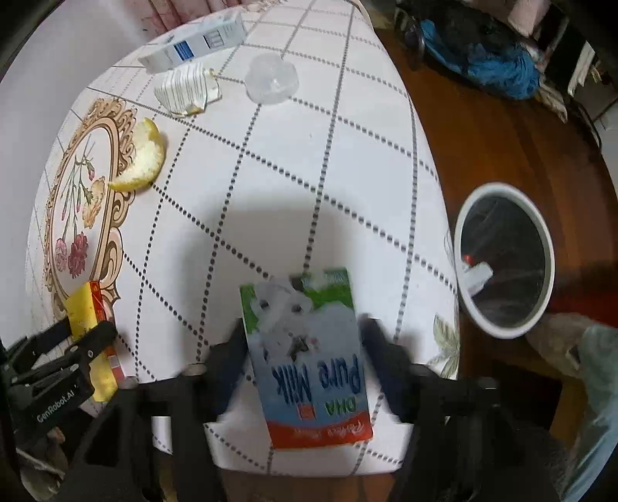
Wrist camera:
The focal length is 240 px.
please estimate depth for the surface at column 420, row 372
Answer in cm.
7.3
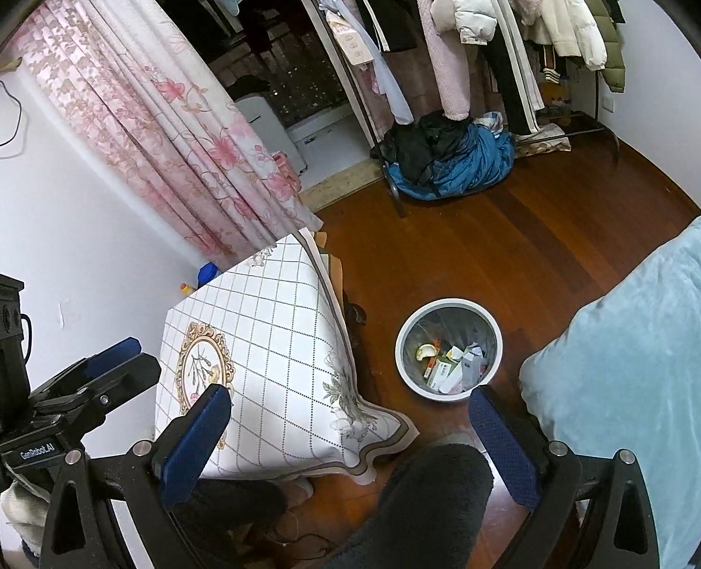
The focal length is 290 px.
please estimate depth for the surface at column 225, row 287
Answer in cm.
77.1
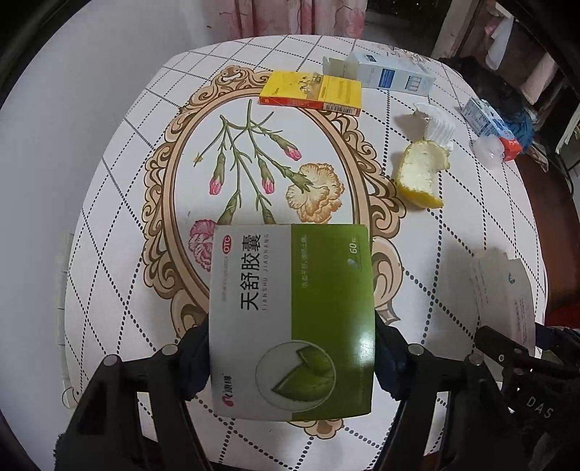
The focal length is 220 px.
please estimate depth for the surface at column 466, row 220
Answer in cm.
15.2
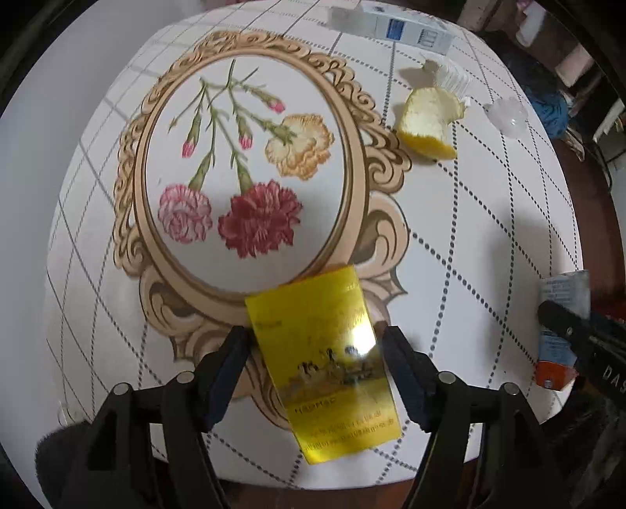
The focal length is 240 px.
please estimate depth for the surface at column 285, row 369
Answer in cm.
9.5
